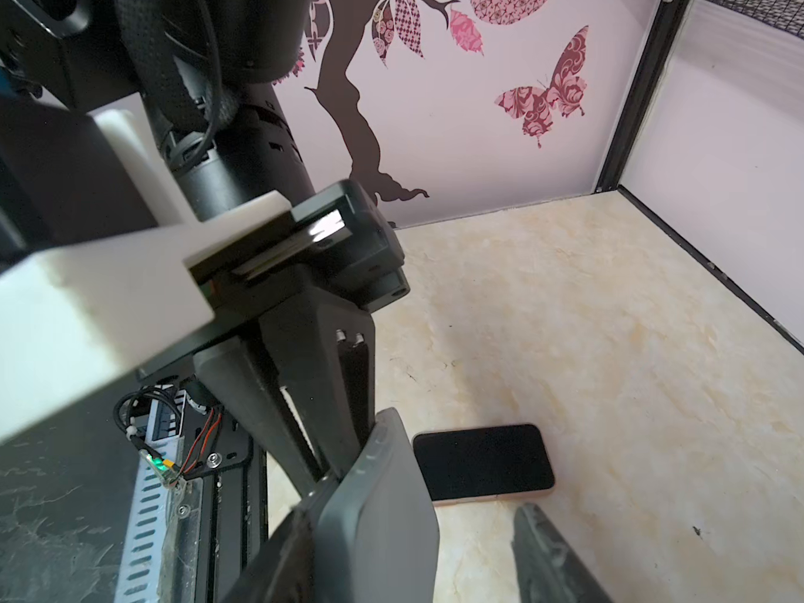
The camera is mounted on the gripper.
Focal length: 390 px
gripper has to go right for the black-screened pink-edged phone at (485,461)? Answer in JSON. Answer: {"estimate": true}
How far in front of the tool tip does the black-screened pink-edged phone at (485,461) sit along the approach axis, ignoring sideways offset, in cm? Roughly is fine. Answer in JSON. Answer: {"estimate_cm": 25}
